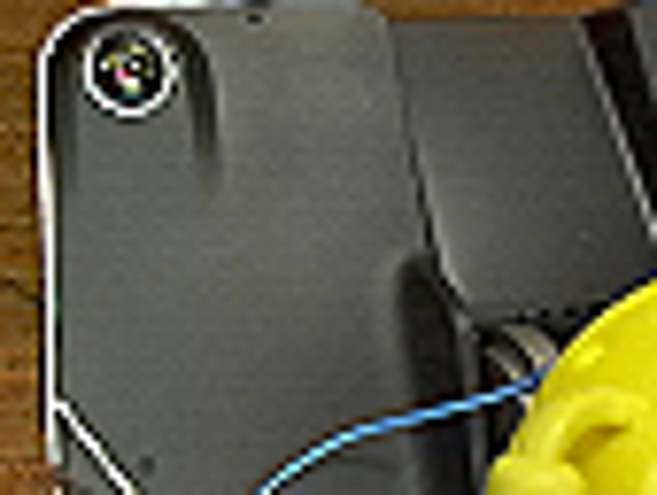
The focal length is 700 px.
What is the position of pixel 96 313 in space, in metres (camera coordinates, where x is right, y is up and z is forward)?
(-0.129, -0.037, 0.401)

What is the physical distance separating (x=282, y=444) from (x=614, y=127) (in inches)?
13.59

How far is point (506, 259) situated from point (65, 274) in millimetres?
281

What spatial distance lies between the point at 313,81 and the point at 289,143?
0.155 feet

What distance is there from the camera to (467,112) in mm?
513

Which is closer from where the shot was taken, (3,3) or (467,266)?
(467,266)

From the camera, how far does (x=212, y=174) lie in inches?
17.14

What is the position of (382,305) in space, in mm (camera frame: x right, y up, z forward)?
(33, -35, 423)

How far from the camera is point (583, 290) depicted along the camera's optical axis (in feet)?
1.575

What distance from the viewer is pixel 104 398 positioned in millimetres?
387

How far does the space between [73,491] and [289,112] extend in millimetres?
255

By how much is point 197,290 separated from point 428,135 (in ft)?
0.668

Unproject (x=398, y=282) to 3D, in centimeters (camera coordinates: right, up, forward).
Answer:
(4.3, -2.1, 42.9)

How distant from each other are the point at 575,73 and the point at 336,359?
0.305 m

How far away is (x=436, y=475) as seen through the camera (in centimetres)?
38.4

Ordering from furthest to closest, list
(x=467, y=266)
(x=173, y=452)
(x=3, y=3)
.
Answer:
(x=3, y=3) > (x=467, y=266) > (x=173, y=452)

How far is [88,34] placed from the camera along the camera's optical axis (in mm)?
442

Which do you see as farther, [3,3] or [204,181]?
[3,3]

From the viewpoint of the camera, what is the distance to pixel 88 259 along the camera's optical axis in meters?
0.410

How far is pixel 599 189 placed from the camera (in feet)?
1.667

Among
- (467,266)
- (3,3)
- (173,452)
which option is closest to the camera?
(173,452)

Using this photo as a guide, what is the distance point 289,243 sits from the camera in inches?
16.90
